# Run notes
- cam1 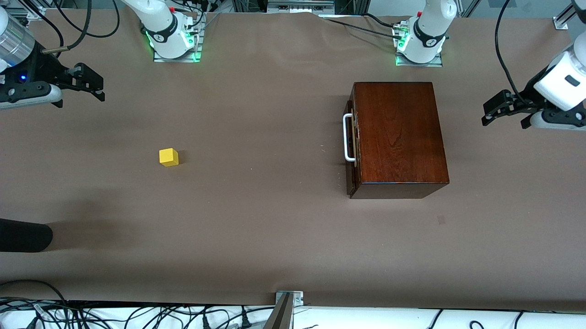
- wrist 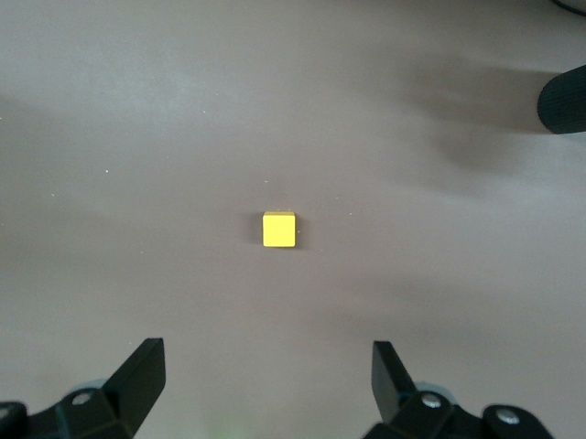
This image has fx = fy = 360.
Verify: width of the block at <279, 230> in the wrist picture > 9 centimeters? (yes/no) no
